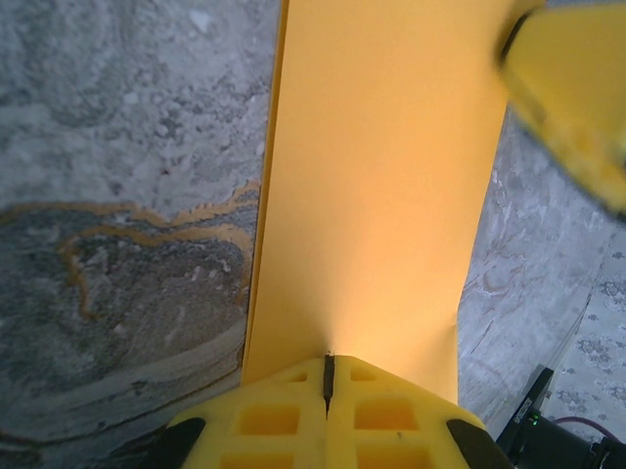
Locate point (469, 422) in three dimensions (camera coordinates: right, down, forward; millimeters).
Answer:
(25, 31, 62)

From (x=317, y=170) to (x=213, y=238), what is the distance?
22mm

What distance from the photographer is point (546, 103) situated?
0.100m

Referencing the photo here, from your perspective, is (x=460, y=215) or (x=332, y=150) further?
(x=460, y=215)

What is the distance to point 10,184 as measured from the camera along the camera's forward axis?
0.125 ft

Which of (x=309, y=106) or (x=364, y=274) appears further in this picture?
(x=364, y=274)

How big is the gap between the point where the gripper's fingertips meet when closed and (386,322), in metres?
0.027

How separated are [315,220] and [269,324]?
0.022 m

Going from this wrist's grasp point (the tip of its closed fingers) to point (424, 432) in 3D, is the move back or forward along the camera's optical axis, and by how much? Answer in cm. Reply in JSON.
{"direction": "back", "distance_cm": 3.3}

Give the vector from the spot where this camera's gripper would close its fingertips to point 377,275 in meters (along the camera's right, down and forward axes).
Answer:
(0.014, -0.025, 0.004)

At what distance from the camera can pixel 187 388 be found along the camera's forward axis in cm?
6.5

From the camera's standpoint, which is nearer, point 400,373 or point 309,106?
point 309,106

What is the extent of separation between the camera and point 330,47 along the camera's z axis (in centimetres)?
6.1

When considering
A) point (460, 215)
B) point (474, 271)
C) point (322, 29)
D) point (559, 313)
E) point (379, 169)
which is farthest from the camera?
point (559, 313)

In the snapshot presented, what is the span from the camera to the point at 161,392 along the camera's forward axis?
2.41 inches

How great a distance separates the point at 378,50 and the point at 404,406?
6.5 cm

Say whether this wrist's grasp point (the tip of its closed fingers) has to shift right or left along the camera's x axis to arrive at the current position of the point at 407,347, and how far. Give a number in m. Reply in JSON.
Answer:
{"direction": "right", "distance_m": 0.029}

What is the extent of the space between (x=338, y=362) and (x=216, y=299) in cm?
3.6

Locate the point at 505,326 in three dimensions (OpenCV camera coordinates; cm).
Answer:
(11.1, 5.5, 22.7)

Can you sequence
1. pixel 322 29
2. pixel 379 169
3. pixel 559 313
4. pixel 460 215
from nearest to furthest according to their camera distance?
pixel 322 29
pixel 379 169
pixel 460 215
pixel 559 313

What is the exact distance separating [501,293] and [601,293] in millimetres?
528

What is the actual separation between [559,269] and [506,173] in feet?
0.687

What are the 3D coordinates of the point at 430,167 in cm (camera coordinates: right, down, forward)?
(2.9, -1.7, 9.7)

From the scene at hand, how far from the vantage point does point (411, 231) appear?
102 millimetres

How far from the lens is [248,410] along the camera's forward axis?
69 mm

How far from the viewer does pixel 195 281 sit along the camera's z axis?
0.191 feet

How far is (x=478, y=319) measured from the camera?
0.179 m
